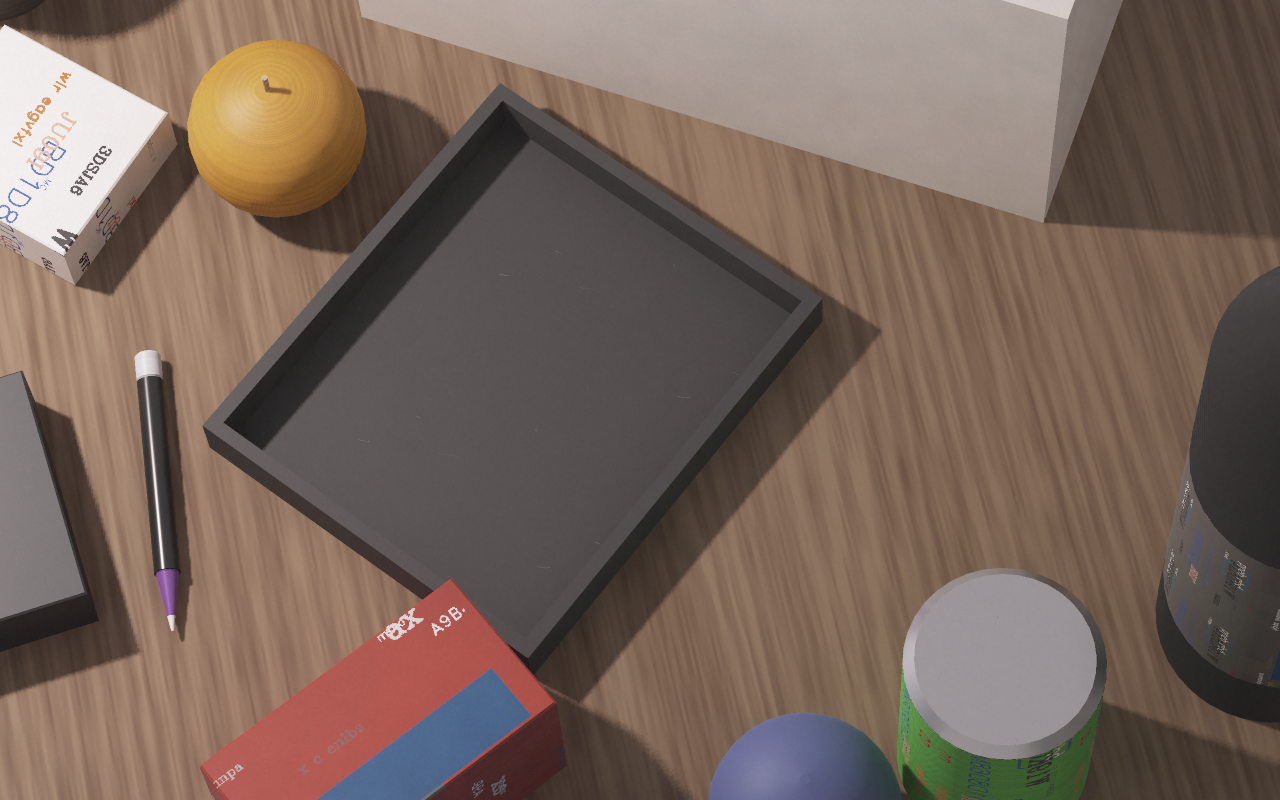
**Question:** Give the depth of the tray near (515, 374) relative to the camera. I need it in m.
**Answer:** The tray near (515, 374) appears at a camera distance of 1.67 m.

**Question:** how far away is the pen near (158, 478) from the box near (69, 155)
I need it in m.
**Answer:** distance from the box near (69, 155) to the pen near (158, 478) is roughly 0.14 m

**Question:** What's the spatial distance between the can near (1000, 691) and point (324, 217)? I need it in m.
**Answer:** The segment joining the can near (1000, 691) and point (324, 217) has a length of 0.38 m.

